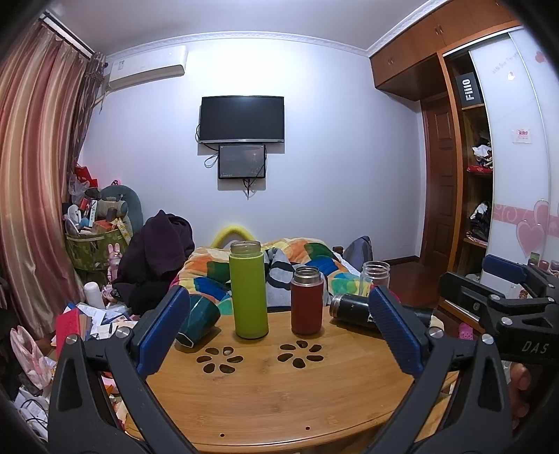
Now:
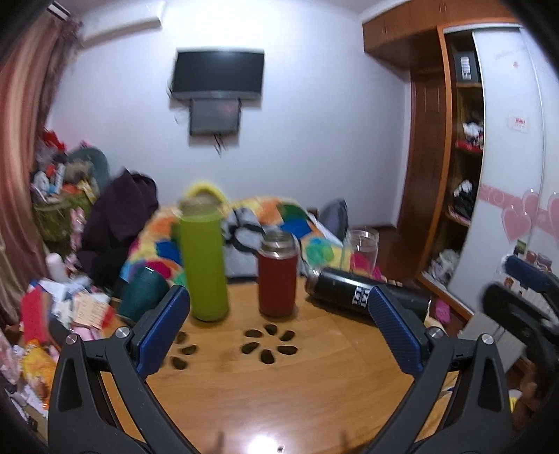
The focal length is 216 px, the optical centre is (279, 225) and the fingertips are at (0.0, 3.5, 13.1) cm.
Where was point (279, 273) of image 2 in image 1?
[308, 298]
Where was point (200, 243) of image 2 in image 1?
[247, 276]
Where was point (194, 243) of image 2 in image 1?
[242, 277]
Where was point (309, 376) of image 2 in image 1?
[332, 376]
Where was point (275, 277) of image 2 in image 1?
[304, 302]
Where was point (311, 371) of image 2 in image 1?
[334, 372]
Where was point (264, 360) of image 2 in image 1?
[296, 365]
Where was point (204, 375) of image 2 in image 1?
[247, 377]
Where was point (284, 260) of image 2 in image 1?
[312, 287]
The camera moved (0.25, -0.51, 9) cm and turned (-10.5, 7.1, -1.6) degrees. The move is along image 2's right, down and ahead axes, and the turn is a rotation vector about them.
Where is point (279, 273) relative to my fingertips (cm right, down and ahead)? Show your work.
Same point in image 1: (308, 298)
Lens distortion: too large to triangulate
Depth ≈ 29.4 cm
Right of the camera = (x − centre x) × depth / focal length = (279 − 279) × 29.4 / 216 = 0.0 cm
Down from the camera = (y − centre y) × depth / focal length = (273 − 225) × 29.4 / 216 = 6.5 cm
From the fingertips = (right, down, depth) − fingertips = (0.0, 6.5, 29.4) − (0.0, 3.5, 13.1) = (0.0, 3.0, 16.3) cm
Between the fingers? no
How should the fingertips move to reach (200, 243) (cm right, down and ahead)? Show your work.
Same point in image 1: (247, 276)
Lens distortion: too large to triangulate
Depth ≈ 26.0 cm
Right of the camera ≈ -10.1 cm
Down from the camera ≈ 2.2 cm
From the fingertips = (right, down, depth) − fingertips = (-10.1, 2.2, 26.0) − (0.0, 3.5, 13.1) = (-10.1, -1.3, 12.9) cm
Between the fingers? no
